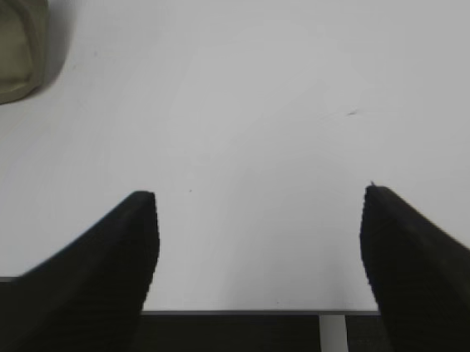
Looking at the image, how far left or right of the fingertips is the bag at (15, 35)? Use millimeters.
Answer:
left: 170 mm
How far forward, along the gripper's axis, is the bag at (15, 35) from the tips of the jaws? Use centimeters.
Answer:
20.0 cm
